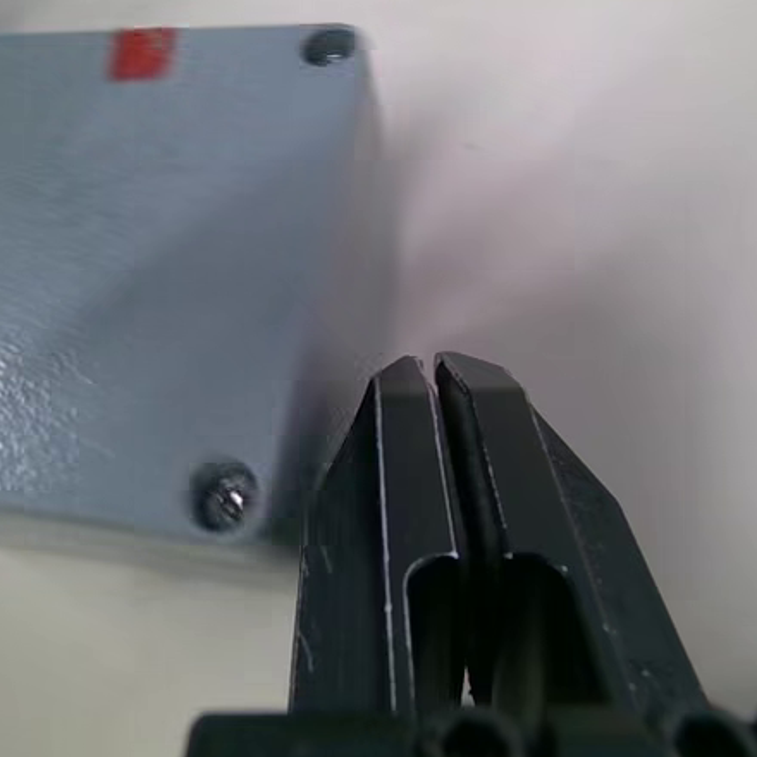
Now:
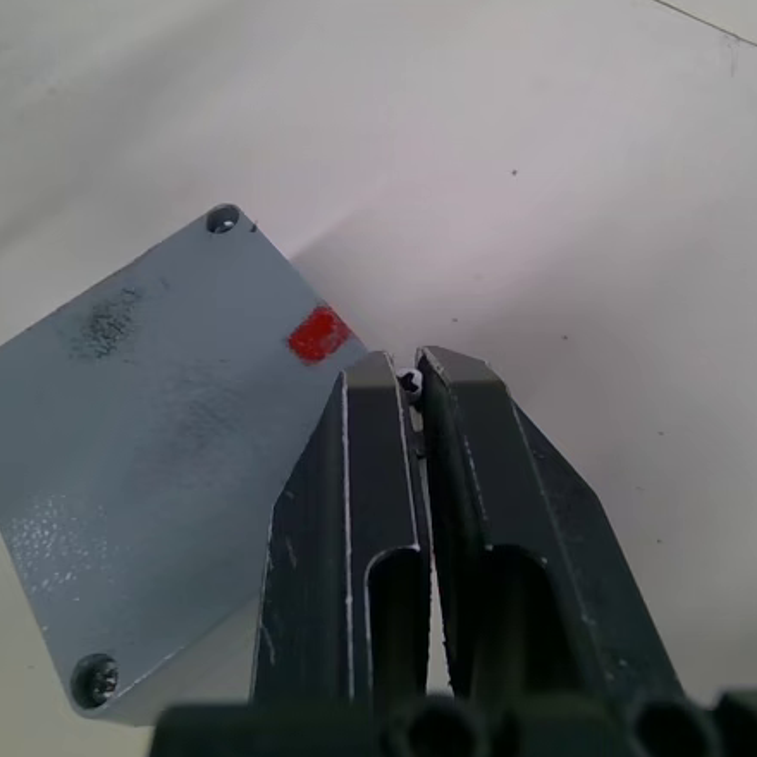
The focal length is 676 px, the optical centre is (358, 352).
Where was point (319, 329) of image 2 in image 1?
moved
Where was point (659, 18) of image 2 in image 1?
out of view
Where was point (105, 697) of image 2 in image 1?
moved
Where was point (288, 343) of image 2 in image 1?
moved
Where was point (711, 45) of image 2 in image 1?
out of view
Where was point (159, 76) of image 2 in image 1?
out of view
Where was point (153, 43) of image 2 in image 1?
out of view
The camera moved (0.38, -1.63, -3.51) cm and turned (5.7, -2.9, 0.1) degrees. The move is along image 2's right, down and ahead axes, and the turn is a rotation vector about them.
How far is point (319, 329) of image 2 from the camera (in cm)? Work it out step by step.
Match in image 1: it moved, so can't triangulate
Depth by eye: about 12.5 cm
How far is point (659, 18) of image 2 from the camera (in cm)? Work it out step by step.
Match in image 1: out of view, so can't triangulate
Depth by eye: about 23.1 cm
